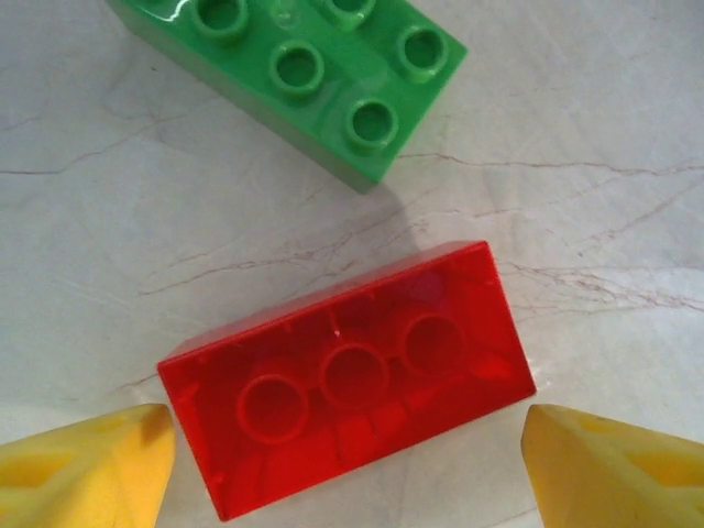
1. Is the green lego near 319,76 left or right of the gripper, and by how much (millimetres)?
5 left
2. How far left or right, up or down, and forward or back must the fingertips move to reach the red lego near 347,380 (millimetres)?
1 left, 17 up, 4 back
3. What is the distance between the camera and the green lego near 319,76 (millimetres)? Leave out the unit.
74
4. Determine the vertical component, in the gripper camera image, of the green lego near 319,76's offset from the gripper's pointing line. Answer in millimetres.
69 up
